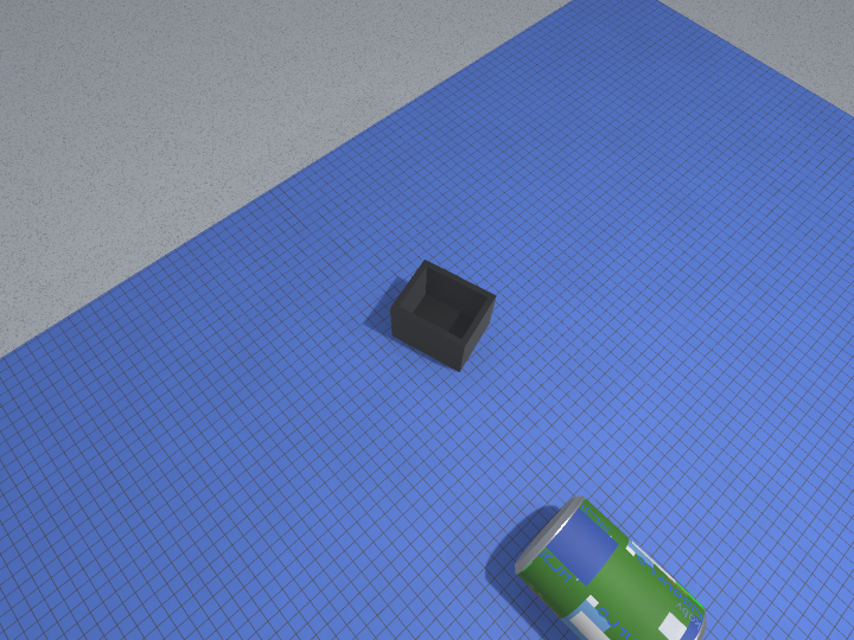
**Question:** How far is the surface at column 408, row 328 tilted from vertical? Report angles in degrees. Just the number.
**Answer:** 0

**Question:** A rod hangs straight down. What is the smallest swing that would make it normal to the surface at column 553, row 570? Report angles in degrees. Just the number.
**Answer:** 39

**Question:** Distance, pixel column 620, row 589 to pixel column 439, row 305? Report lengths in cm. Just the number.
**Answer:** 28

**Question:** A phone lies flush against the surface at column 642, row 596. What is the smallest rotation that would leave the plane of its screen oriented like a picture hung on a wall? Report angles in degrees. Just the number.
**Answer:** 84

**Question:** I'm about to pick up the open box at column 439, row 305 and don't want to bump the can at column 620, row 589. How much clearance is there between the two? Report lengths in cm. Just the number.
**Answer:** 14

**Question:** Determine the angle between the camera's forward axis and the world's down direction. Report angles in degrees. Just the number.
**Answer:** 28

